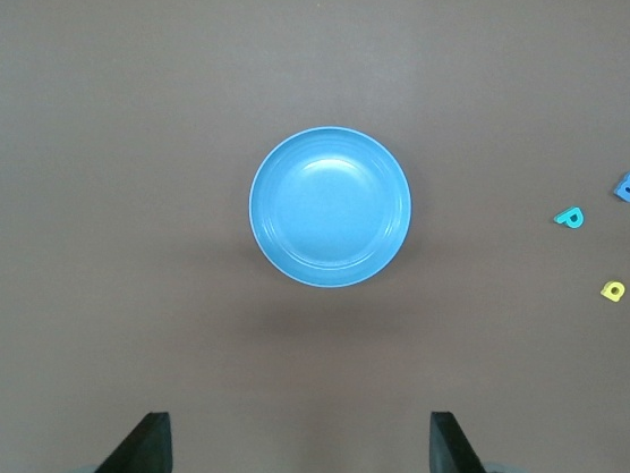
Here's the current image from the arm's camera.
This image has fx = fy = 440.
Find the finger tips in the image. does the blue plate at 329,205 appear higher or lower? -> In the image, the blue plate at 329,205 appears higher than the finger tips.
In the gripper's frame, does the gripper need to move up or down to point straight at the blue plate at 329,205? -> It's up.
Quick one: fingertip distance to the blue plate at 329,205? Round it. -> Looks like 41 cm.
